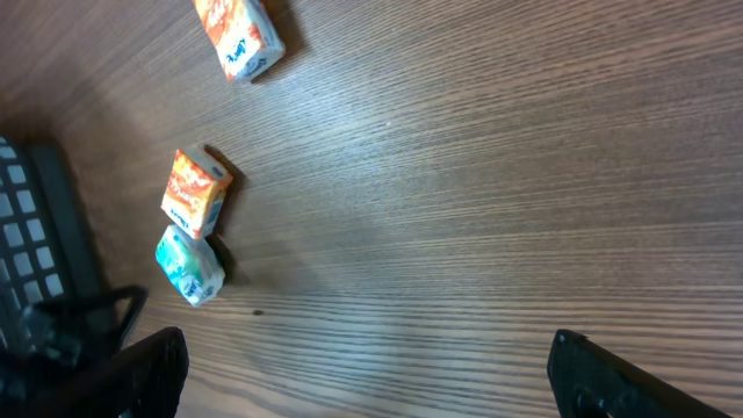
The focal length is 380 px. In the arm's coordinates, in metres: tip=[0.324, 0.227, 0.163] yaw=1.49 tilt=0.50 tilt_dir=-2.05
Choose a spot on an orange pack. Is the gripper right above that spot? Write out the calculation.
Orange pack: at (200, 180)
Going straight down, the gripper lands at: (489, 207)
Error right in the picture: about -0.238 m
Error up in the picture: about 0.003 m
Picture right, in the arm's axes = (cos(yaw), sin(yaw)) = (cos(1.49), sin(1.49)) = (0.081, 0.997)
Picture up, in the arm's axes = (-sin(yaw), cos(yaw)) = (-0.997, 0.081)
Move = error right * picture right + error up * picture up = -0.238 * (0.081, 0.997) + 0.003 * (-0.997, 0.081) = (-0.022, -0.237) m
Goal = tip + move = (0.324, 0.227) + (-0.022, -0.237) = (0.302, -0.010) m
Length of the move = sqrt((-0.022)^2 + (-0.237)^2) = 0.238 m
Lined up (within 0.02 m)? 0.238 >= 0.02, so no
